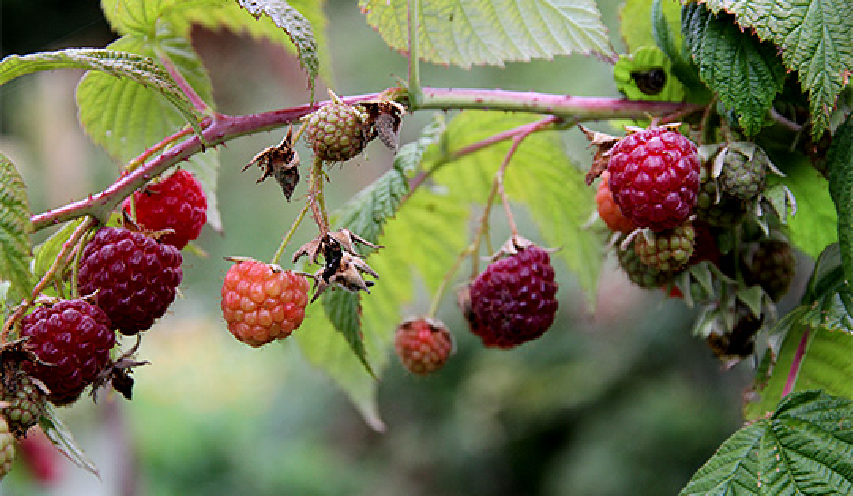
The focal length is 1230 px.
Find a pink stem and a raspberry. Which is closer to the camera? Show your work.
Pink stem: at (796, 364), depth ≈ 26.9 cm
Raspberry: at (130, 277), depth ≈ 24.1 cm
Compare the depths: 24.1 < 26.9
Closer to the camera: raspberry
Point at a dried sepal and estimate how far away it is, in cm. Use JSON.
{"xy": [280, 165], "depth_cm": 24.0}
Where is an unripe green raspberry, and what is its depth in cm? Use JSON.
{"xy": [337, 131], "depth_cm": 23.2}
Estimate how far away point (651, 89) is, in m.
0.281
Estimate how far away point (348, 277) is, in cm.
23.9
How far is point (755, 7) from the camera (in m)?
0.239
